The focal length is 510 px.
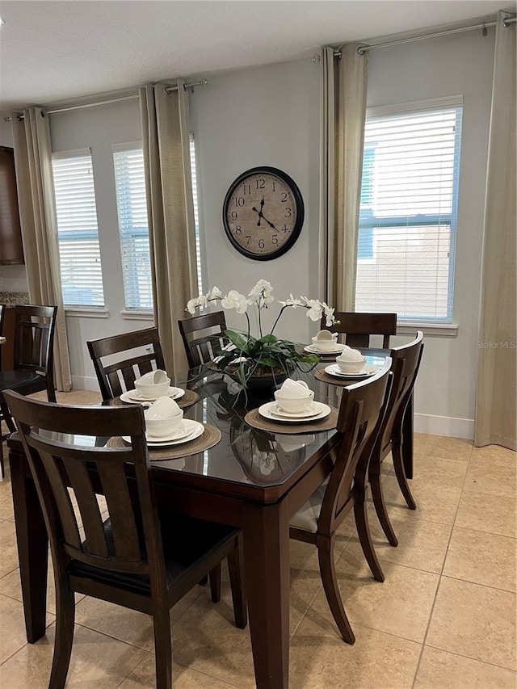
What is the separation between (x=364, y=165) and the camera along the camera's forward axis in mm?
3783

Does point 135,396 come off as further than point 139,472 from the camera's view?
Yes

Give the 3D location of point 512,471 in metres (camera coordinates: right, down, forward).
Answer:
(1.58, 0.79, 3.18)

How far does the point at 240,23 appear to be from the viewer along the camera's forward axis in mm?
3166

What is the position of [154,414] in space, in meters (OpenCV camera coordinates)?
(-0.33, 0.22, 1.64)

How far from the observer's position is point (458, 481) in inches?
121

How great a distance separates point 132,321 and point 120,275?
0.47 metres

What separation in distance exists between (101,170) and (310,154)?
7.07ft

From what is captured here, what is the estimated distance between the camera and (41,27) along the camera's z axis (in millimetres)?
3160

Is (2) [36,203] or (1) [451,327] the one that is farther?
(2) [36,203]

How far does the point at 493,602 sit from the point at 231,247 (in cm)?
317

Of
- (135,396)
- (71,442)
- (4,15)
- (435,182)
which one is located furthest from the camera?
(435,182)

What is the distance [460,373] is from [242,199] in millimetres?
2174

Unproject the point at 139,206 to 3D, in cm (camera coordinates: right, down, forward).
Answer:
(-111, -129, 477)

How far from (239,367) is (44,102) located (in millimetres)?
4025

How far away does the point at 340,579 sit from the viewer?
7.22 ft

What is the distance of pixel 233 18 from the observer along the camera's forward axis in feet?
10.1

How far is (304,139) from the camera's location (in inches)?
154

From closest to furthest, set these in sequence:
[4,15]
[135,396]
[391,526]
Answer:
[135,396] → [391,526] → [4,15]

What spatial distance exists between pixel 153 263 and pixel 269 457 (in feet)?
10.7

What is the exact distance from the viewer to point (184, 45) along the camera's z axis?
3.50 m

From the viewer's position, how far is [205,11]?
9.82 feet

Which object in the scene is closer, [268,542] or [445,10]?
[268,542]
